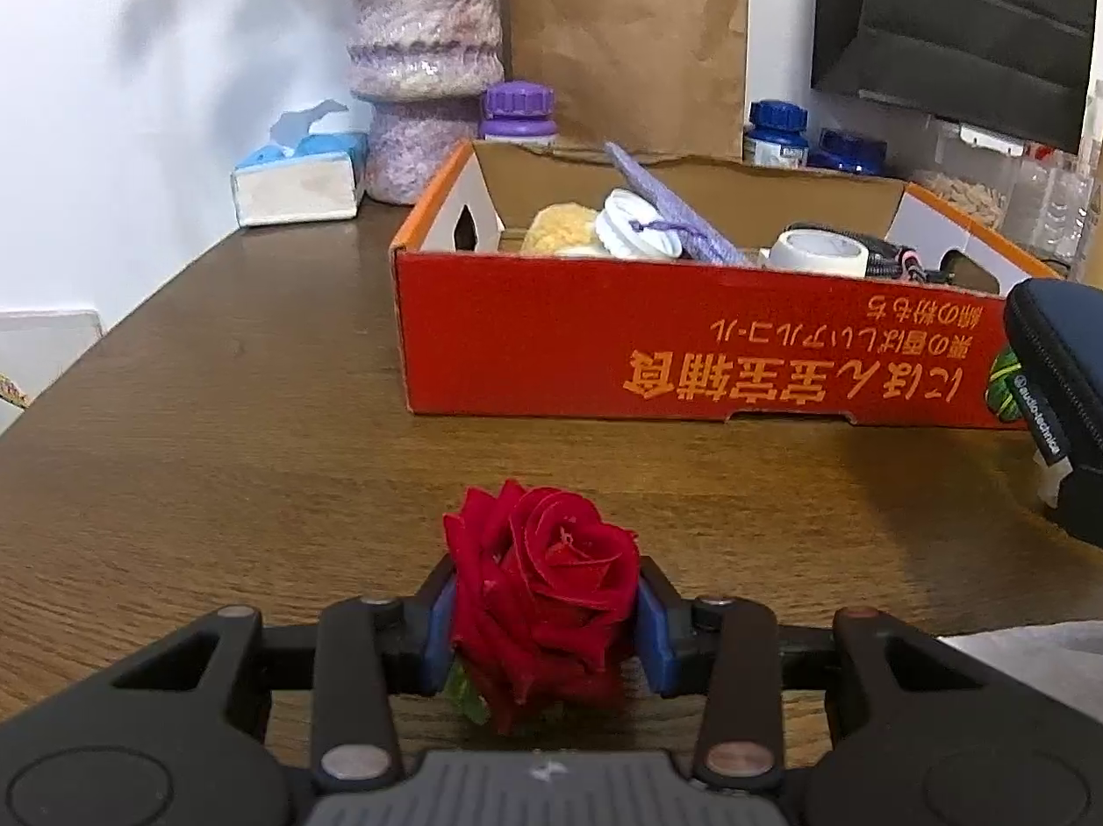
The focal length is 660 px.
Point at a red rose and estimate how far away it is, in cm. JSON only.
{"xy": [547, 597], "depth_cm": 12.1}
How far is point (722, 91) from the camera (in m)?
0.49
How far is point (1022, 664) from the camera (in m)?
0.15
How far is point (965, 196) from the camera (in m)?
0.49
